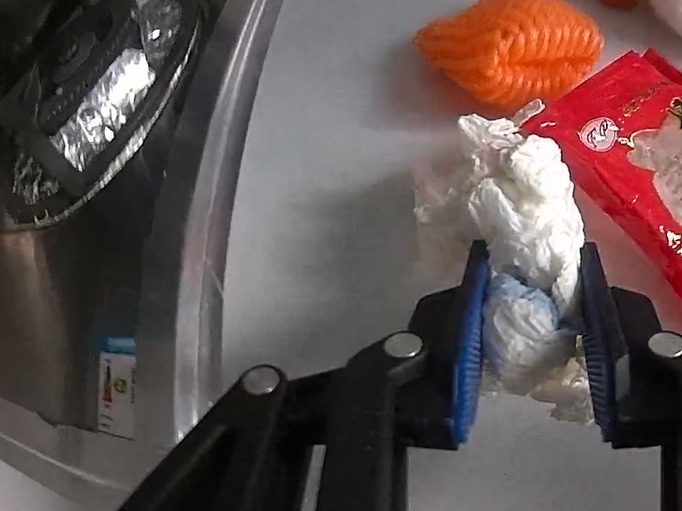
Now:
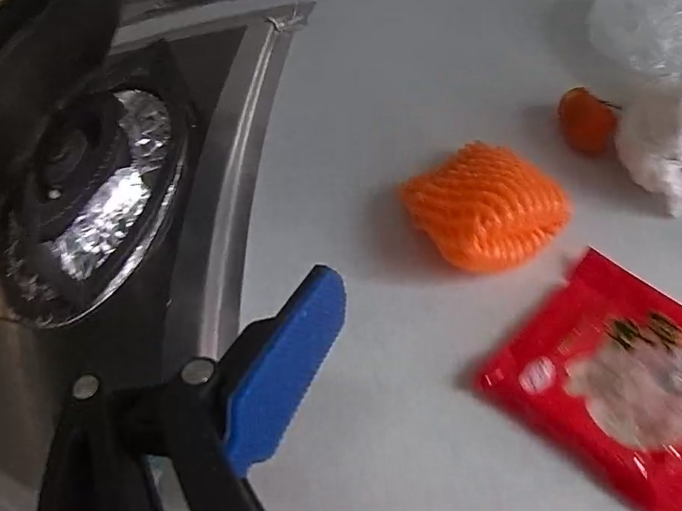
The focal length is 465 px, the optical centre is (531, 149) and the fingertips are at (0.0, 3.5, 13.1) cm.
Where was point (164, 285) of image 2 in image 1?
[163, 153]
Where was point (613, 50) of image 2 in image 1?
out of view
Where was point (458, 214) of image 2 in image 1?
[477, 34]
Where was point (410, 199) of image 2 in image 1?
[427, 37]
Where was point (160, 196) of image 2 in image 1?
[167, 78]
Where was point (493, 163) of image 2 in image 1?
out of view
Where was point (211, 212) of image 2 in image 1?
[218, 78]
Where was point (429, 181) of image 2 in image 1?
[447, 19]
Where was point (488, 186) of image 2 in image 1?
[510, 9]
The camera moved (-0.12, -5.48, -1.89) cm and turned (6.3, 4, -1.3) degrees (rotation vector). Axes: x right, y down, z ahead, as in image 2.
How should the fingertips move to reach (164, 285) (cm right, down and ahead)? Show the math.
Same point in image 1: (163, 153)
Lens distortion: too large to triangulate
Depth by eye ≈ 18.7 cm
Right of the camera ≈ -20.1 cm
Down from the camera ≈ 7.4 cm
Offset = (right, down, depth) - fingertips = (-20.1, 7.4, 18.7) - (0.0, 3.5, 13.1) = (-20.1, 3.9, 5.6) cm
Between the fingers? no
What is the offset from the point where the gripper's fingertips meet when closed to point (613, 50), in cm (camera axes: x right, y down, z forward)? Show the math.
Same point in image 1: out of view, so can't triangulate
Depth by eye ≈ 32.8 cm
Right of the camera ≈ 6.0 cm
Down from the camera ≈ -7.3 cm
Offset = (right, down, depth) - fingertips = (6.0, -7.3, 32.8) - (0.0, 3.5, 13.1) = (6.0, -10.8, 19.7) cm
Between the fingers? no
